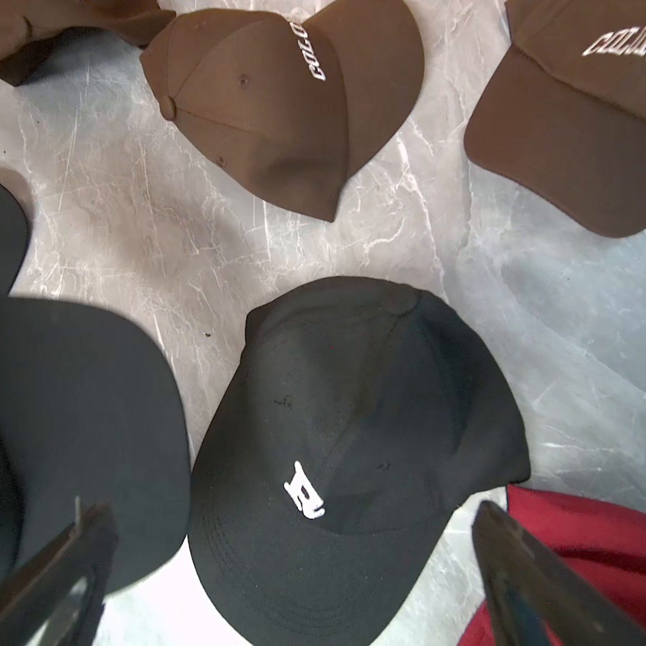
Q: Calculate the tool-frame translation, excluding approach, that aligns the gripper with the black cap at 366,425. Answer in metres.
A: right: 0.035 m, down: 0.036 m
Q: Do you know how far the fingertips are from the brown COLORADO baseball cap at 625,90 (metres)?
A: 0.329 m
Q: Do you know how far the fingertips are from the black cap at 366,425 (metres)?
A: 0.089 m
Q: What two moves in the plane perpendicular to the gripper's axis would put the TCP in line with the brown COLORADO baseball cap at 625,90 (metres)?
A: right: 0.221 m, up: 0.105 m
